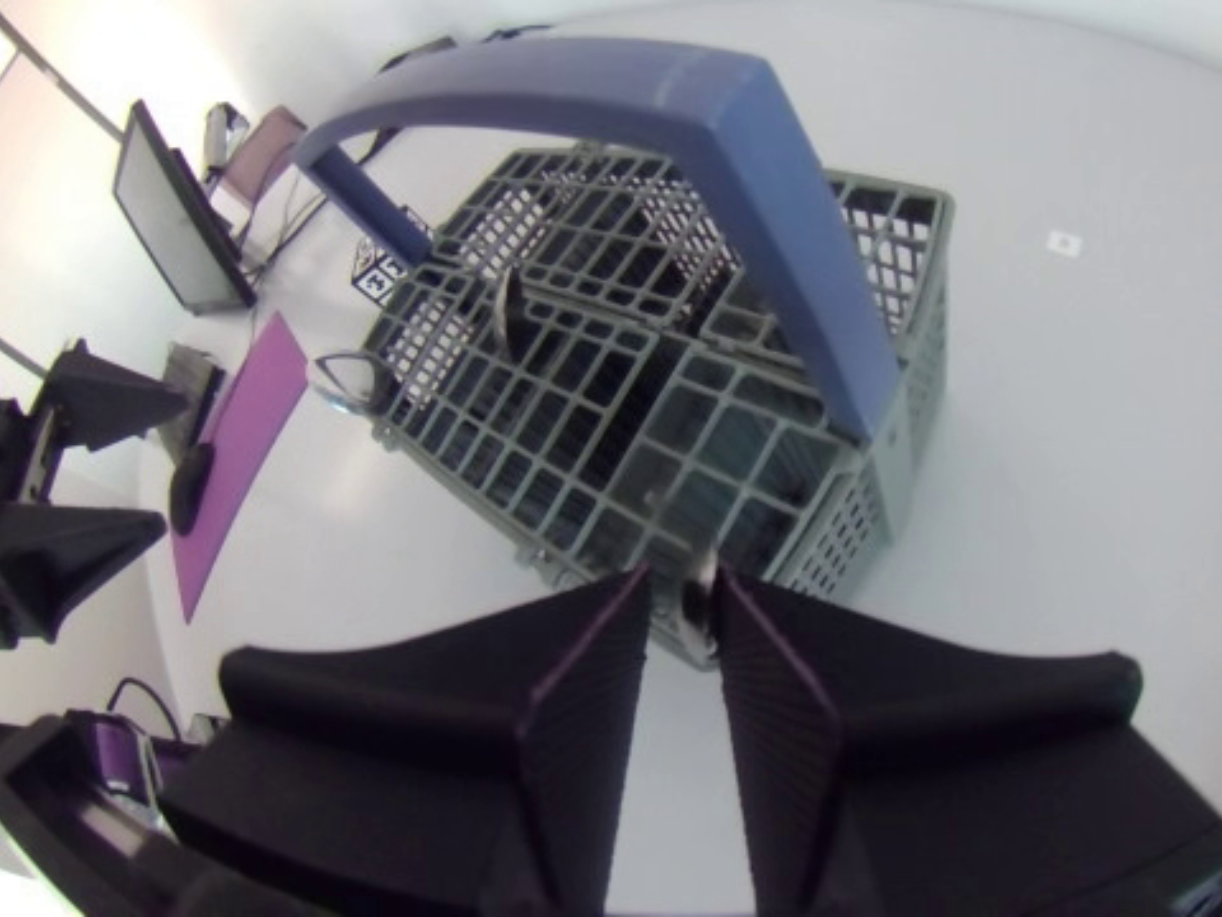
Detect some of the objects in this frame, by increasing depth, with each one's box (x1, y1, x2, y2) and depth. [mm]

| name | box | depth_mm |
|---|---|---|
| purple desk mat | [173, 316, 308, 622] | 541 |
| brown chair | [219, 107, 306, 209] | 1441 |

